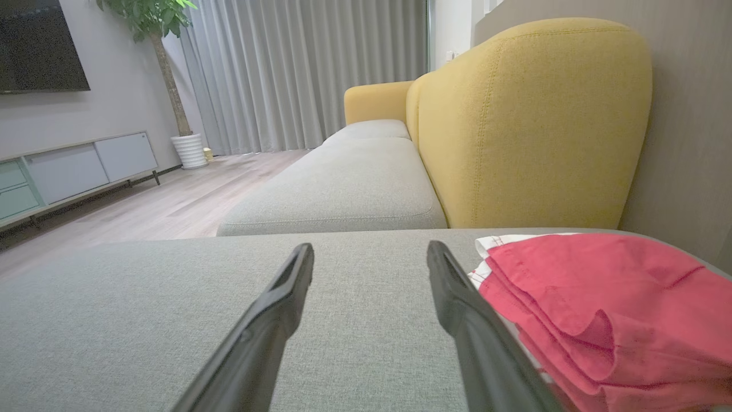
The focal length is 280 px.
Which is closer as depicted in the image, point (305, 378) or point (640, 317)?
point (640, 317)

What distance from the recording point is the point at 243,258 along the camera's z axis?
39.9 cm

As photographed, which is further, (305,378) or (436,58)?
(436,58)

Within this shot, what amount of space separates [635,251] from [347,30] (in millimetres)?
3829

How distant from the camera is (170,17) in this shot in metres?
2.644

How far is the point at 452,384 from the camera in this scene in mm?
202

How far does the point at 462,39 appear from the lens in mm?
1719

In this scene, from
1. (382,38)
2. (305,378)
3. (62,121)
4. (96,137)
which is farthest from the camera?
(382,38)

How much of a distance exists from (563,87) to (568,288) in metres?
0.404

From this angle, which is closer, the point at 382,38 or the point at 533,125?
the point at 533,125

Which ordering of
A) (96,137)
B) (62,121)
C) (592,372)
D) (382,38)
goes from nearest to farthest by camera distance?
(592,372)
(62,121)
(96,137)
(382,38)

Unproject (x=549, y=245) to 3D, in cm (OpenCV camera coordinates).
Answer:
(14.9, 1.3, 22.8)

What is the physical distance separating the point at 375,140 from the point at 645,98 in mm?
1077

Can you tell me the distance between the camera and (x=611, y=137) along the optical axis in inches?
17.87

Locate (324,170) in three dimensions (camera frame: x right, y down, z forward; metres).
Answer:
(-0.131, -0.182, 0.875)

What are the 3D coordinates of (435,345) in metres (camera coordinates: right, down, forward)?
(0.057, 0.096, 0.233)

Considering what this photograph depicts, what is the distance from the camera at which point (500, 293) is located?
8.78 inches

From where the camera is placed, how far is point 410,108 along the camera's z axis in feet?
6.470

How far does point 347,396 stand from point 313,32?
12.975 feet

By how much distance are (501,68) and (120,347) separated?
622 mm

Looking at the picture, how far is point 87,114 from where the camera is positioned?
2.251m

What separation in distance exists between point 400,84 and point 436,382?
9.339 feet

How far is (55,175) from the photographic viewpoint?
1771 mm
